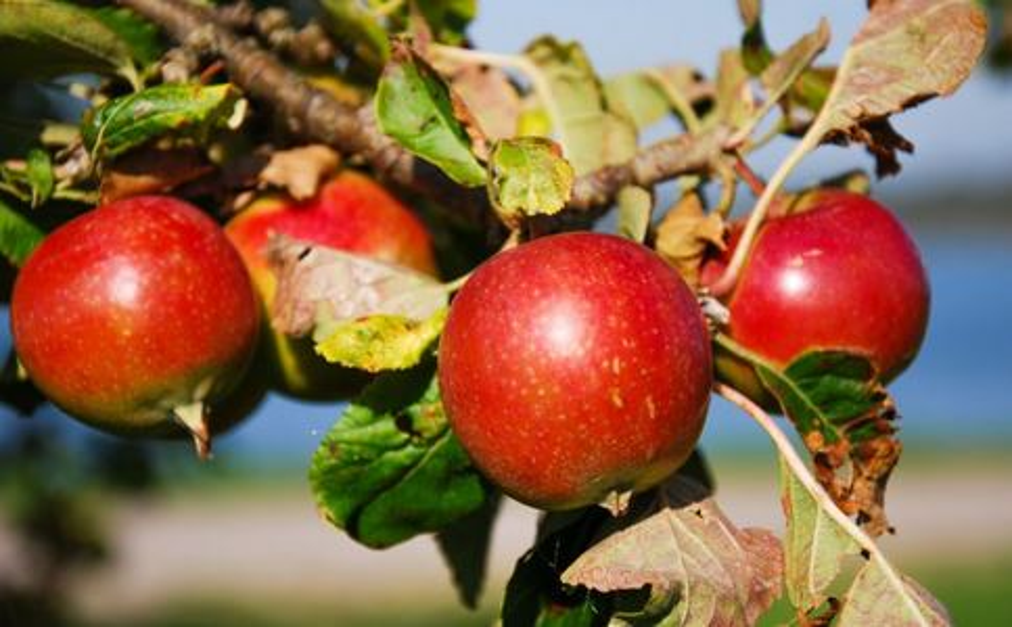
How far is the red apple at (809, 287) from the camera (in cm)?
59.3
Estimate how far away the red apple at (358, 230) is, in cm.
62.4
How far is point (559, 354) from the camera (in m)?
0.53
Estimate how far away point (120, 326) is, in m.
0.56
